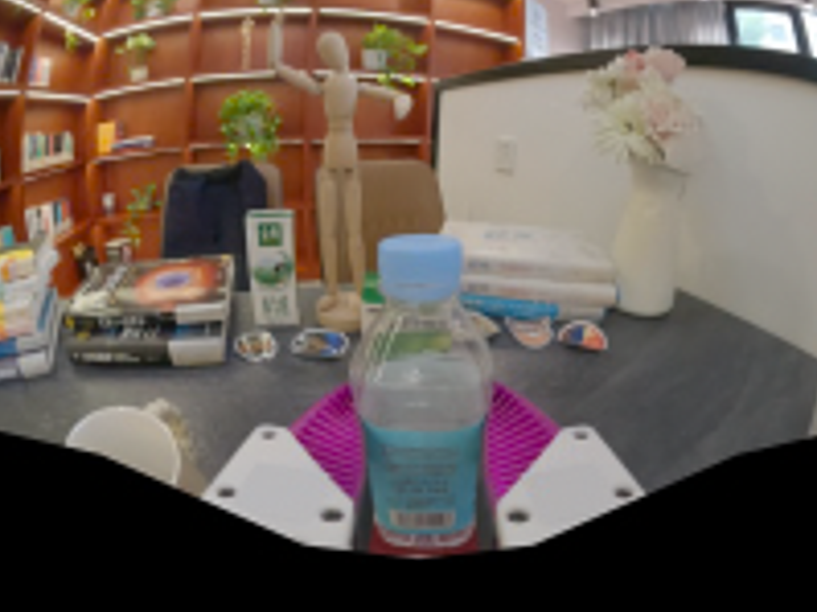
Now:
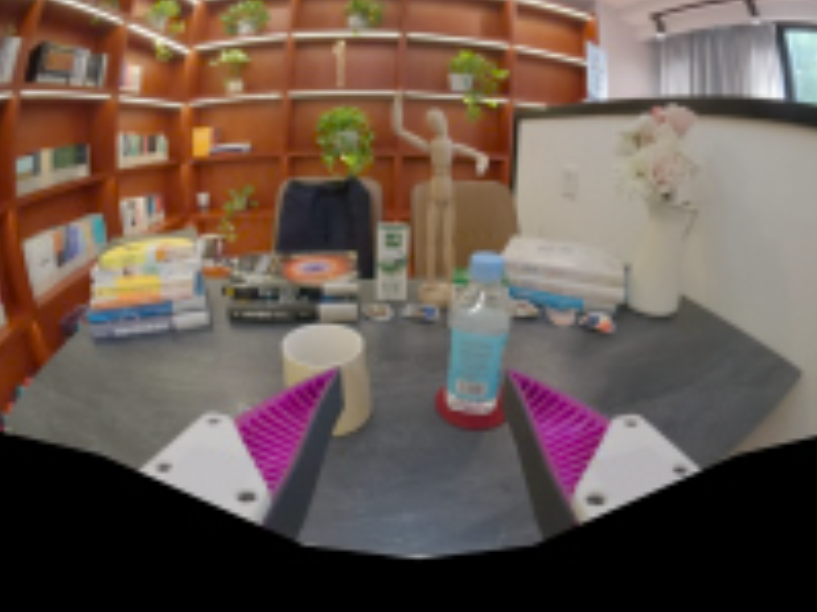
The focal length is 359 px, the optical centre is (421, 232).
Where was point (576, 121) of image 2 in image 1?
[512, 84]
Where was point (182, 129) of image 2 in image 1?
[88, 125]
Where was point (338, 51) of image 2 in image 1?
[246, 30]
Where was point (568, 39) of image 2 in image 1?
[492, 14]
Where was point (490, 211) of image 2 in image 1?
[409, 194]
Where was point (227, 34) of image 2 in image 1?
[136, 19]
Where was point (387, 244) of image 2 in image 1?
[262, 241]
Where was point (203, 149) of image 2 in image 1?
[106, 146]
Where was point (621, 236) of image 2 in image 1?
[577, 215]
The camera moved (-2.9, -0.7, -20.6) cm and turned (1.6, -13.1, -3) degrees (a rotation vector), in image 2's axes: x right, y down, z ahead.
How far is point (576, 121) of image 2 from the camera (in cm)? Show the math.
In image 1: (512, 84)
Lens distortion: too large to triangulate
Depth by eye ≈ 103.9 cm
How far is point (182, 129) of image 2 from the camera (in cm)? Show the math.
In image 1: (88, 125)
Lens distortion: too large to triangulate
Depth by eye ≈ 213.2 cm
